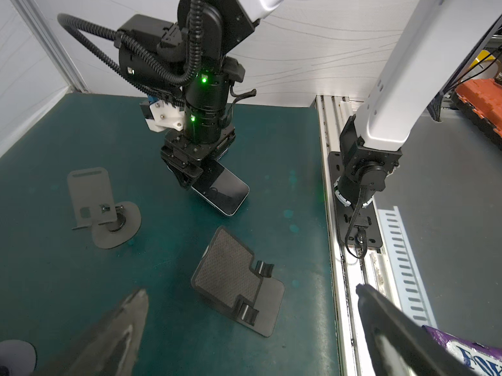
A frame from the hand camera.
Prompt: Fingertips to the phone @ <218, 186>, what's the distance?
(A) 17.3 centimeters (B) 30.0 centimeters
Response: B

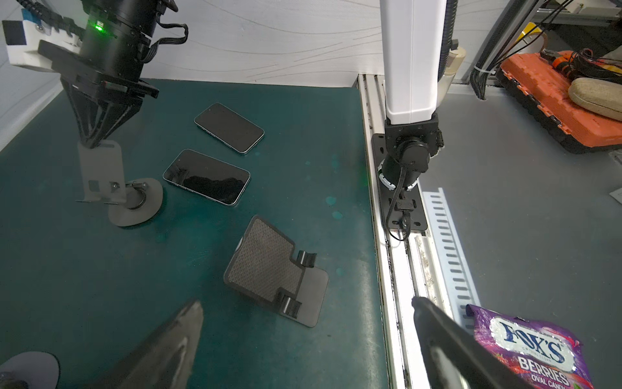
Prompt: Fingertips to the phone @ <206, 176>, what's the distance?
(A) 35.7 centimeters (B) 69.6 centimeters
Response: A

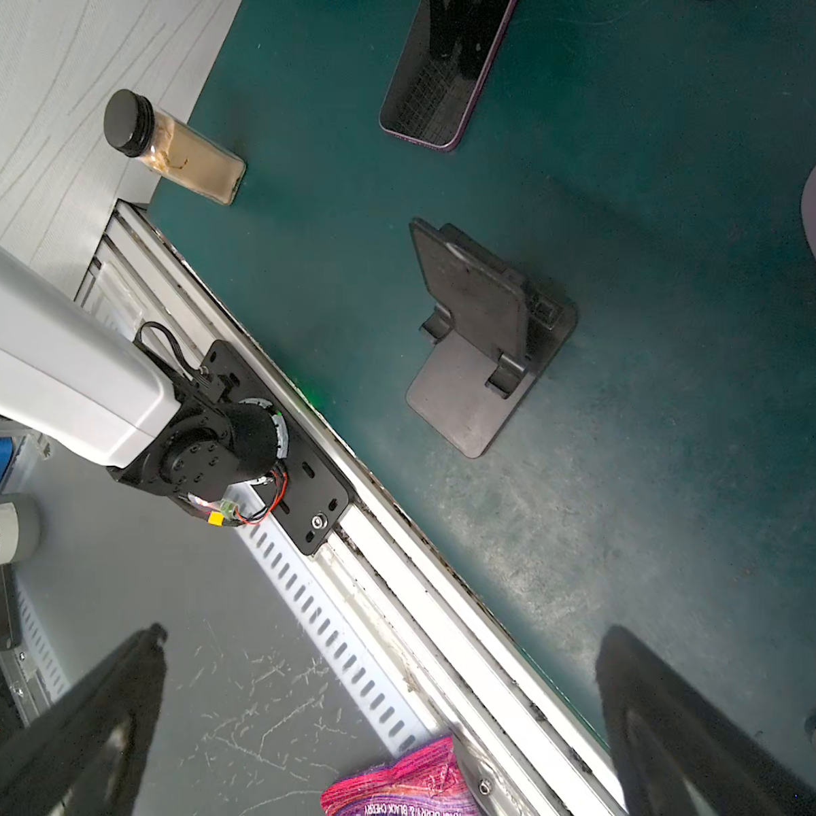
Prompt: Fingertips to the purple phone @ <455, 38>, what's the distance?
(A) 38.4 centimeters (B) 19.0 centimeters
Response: A

